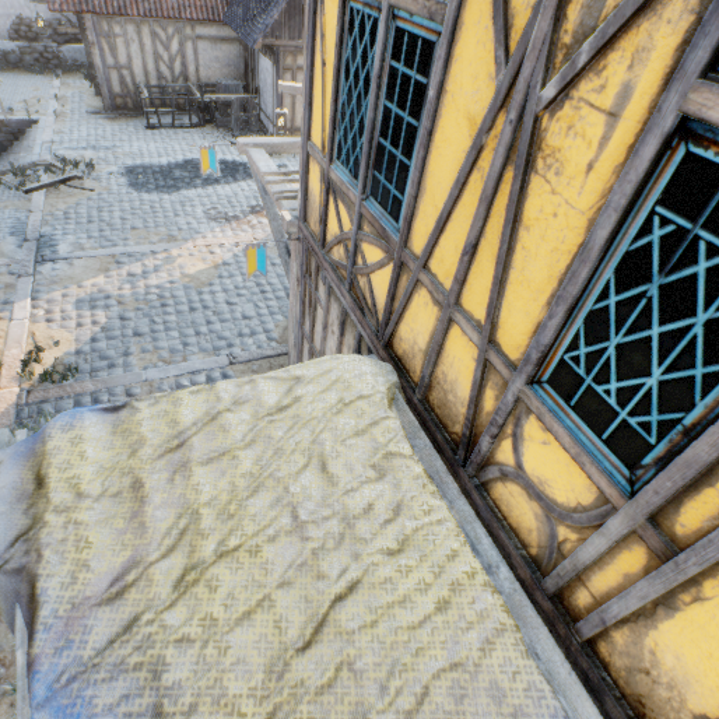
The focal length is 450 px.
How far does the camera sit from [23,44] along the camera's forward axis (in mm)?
18284

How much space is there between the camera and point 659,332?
1.77m

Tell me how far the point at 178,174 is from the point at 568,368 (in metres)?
13.8

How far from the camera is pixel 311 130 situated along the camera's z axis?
4.70m

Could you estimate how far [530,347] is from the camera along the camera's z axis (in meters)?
2.35

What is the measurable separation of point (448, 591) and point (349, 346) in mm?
2901

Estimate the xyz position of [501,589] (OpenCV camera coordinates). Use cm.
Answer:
(82, 134, 263)

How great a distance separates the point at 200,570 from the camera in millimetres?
2384

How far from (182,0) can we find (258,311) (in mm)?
13409

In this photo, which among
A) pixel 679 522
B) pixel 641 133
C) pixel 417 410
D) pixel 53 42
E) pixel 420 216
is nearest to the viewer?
pixel 641 133

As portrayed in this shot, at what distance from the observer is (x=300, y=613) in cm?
231

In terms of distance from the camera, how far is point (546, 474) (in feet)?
8.10

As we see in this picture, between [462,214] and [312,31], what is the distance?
2782 mm

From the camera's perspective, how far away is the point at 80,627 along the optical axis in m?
2.11

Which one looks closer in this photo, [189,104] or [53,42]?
[189,104]

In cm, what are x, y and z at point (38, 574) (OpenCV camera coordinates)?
(-168, 112, 225)

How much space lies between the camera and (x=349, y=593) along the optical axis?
2.41m

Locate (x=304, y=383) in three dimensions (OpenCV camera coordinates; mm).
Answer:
(-437, 192, 3474)

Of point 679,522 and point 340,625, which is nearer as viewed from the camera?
point 679,522

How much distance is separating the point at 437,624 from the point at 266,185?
6.32 metres

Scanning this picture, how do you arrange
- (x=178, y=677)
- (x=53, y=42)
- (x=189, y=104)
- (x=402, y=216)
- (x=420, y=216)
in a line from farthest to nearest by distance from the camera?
(x=53, y=42) → (x=189, y=104) → (x=402, y=216) → (x=420, y=216) → (x=178, y=677)

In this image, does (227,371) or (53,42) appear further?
(53,42)

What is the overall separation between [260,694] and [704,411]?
2.21 metres
